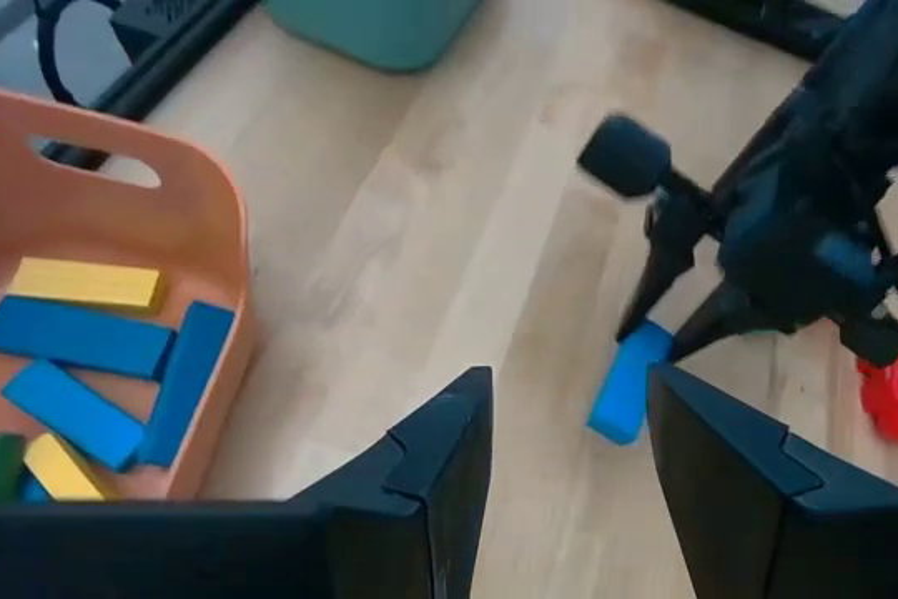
### What's the left-right and up-down distance between where the gripper is pointing and the small yellow block @ (59,466) in cm? Tell me briefly.
Jog 23.1 cm to the left and 10.5 cm down.

### What forward advance puts the fingertips level with the small yellow block @ (59,466) in cm? Tell me briefly.
Close to 11.8 cm.

